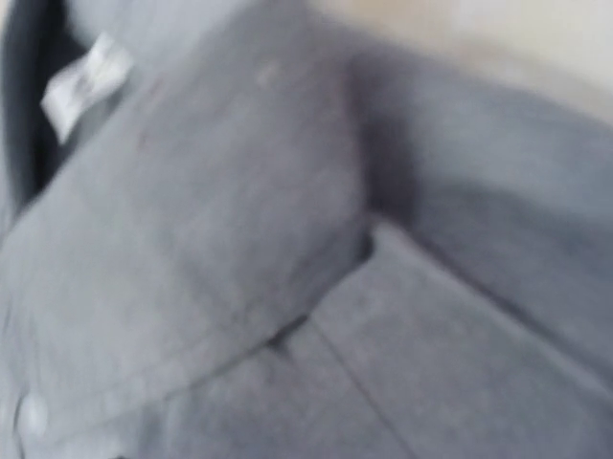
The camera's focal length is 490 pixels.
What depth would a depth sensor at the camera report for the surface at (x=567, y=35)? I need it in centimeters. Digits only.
9.0

